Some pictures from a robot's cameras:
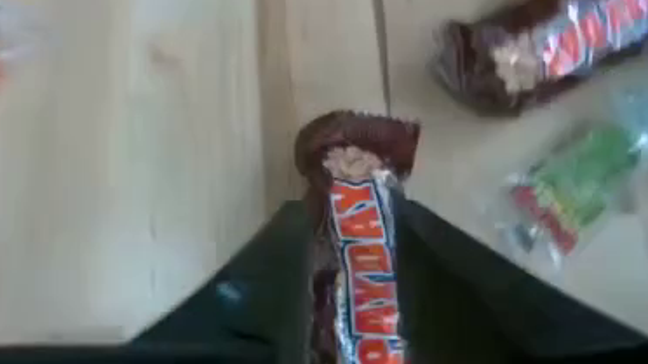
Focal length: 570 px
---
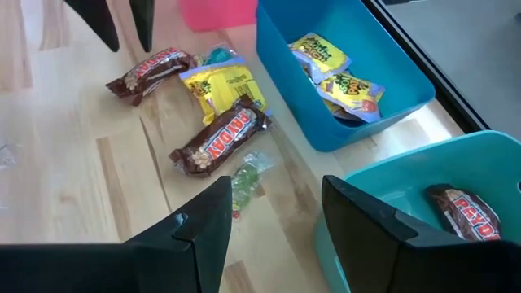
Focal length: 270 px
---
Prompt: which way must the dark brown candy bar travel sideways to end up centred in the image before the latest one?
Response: Left

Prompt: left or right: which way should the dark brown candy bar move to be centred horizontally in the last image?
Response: Left

